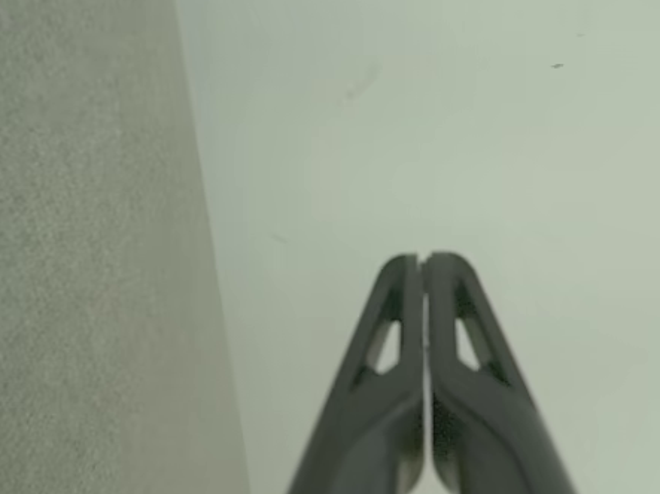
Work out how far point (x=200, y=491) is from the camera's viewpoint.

About 40.5cm.

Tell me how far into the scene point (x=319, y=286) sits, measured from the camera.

About 73.3cm.

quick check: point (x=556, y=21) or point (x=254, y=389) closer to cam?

Point (x=556, y=21).

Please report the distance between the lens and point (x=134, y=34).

About 30.5cm.

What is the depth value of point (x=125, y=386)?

About 29.6cm.

